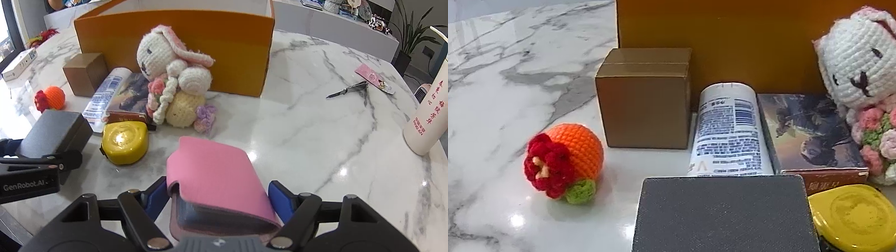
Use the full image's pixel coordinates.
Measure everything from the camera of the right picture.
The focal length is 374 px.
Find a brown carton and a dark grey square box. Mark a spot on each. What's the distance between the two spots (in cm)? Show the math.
Brown carton: at (645, 106), depth: about 22.9 cm
Dark grey square box: at (727, 250), depth: about 12.7 cm
Difference in the image plane: about 8.8 cm
Depth difference = 22.9 - 12.7 = 10.2 cm
Distance = sqrt(difference in the image plane^2 + depth difference^2) = sqrt(8.8^2 + 10.2^2) = 13.5 cm
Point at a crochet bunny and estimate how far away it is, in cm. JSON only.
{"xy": [887, 96], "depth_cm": 20.7}
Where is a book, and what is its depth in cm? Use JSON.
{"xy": [807, 135], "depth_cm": 23.5}
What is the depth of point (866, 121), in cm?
21.6
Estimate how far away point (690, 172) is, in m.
0.22
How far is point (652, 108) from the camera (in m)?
0.23
